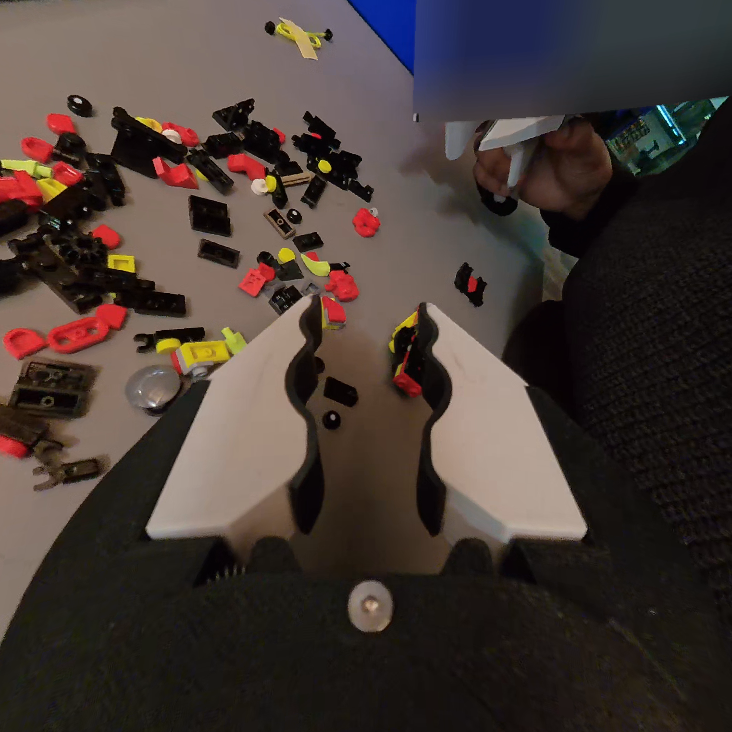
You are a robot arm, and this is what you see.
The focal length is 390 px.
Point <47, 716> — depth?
The camera is 46 millimeters from point <47, 716>.
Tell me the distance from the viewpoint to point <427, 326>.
124 millimeters from the camera.
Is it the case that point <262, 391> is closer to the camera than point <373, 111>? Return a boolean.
True
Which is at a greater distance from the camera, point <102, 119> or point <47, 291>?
Point <102, 119>, it's more distant.
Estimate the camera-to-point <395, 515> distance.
It's about 175 millimeters away.
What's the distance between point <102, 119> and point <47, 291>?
Approximately 84 millimeters.
